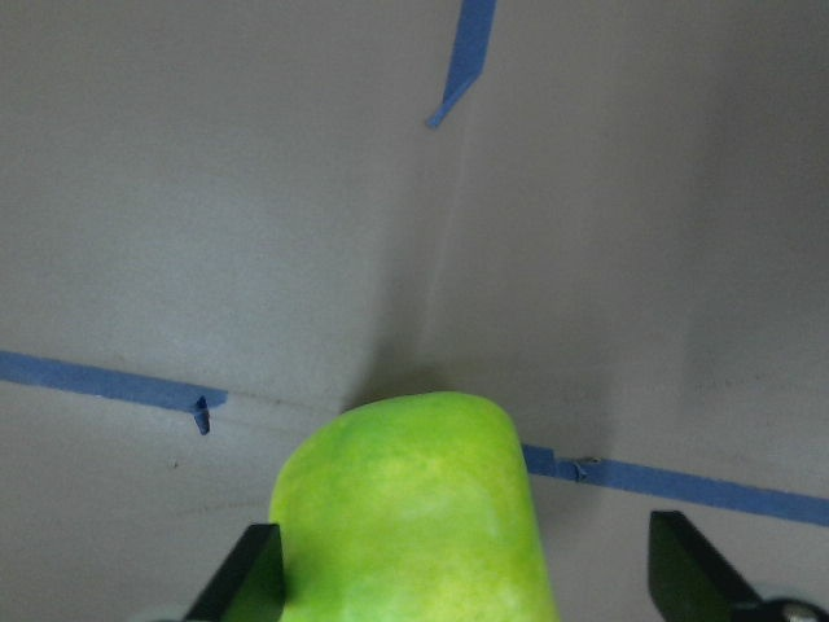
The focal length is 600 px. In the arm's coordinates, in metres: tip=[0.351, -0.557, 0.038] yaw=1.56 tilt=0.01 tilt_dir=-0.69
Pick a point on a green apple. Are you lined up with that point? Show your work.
Green apple: pixel (402, 508)
Spot straight below the gripper: (461, 527)
Gap right in the picture: about -0.015 m
Gap up in the picture: about 0.011 m
Picture right, in the arm's axes = (cos(yaw), sin(yaw)) = (cos(1.56), sin(1.56)) = (0.011, 1.000)
Picture up, in the arm's axes = (-sin(yaw), cos(yaw)) = (-1.000, 0.011)
Move = gap right * picture right + gap up * picture up = -0.015 * (0.011, 1.000) + 0.011 * (-1.000, 0.011) = (-0.011, -0.015) m
Goal = tip + move = (0.351, -0.557) + (-0.011, -0.015) = (0.340, -0.572) m
Distance to move = sqrt((-0.011)^2 + (-0.015)^2) = 0.019 m
Lined up (within 0.02 m)? 0.019 < 0.02, so yes
